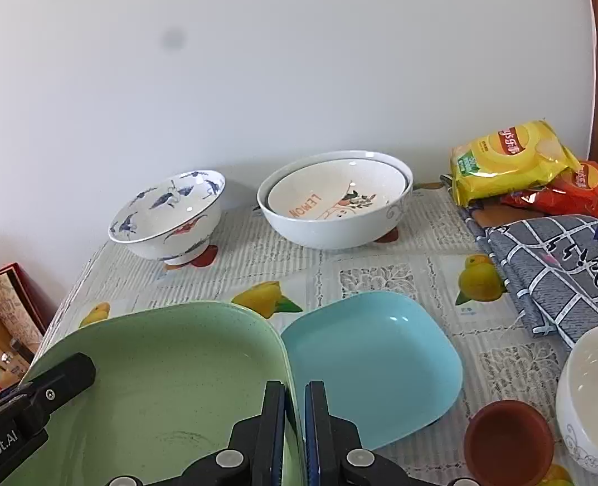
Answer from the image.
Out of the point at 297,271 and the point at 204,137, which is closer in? Closer: the point at 297,271
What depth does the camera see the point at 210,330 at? The point at 210,330 sits about 157 mm away.
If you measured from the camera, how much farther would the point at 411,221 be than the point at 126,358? About 284 mm further away.
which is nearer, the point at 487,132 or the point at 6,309 Looks like the point at 487,132.
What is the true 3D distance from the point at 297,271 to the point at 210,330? ~242 mm
